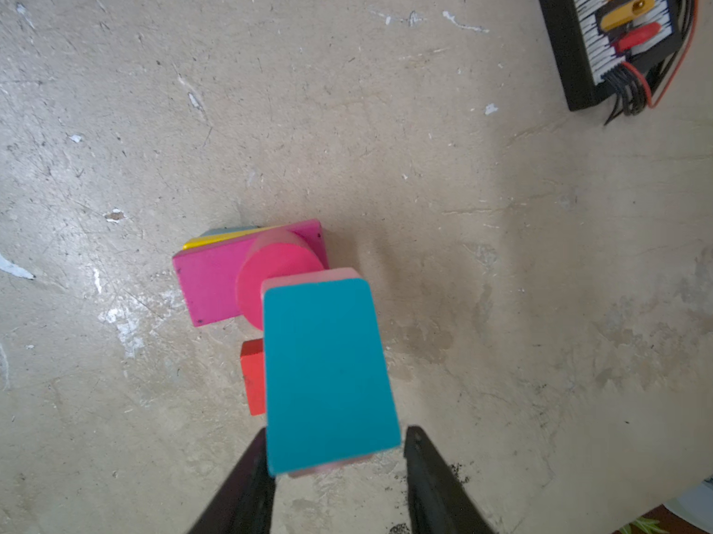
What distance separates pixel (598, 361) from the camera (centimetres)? Around 27.4 centimetres.
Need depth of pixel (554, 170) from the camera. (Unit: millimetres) Roughly 222 millimetres.
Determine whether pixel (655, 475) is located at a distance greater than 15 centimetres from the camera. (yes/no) Yes
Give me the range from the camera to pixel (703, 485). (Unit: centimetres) It's 41.2 centimetres away.
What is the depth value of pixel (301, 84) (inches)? Somewhere near 6.7 inches.
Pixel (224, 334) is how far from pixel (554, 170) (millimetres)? Looks like 240 millimetres.
